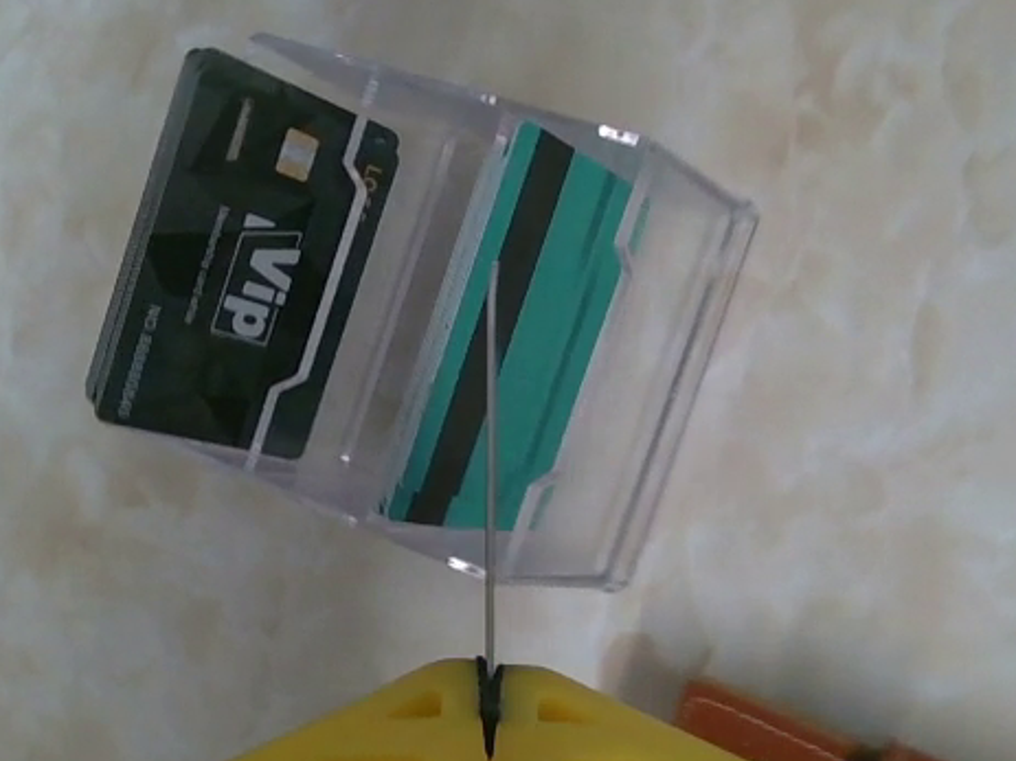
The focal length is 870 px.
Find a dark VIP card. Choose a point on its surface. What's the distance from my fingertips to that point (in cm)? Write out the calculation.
Where the fingertips would meet: at (493, 712), depth ≈ 9.4 cm
Dark VIP card: at (244, 257), depth ≈ 20.4 cm
Ahead = object depth − fingertip depth = 20.4 − 9.4 = 11.0 cm
Right of the fingertips ≈ -5.8 cm
Down from the fingertips ≈ -6.7 cm
Distance = √(ahead² + right² + down²) = √(11.0² + (-5.8)² + (-6.7)²) = 14.1 cm
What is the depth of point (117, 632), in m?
0.294
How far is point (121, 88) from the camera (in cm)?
30.6
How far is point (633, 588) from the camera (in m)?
0.226
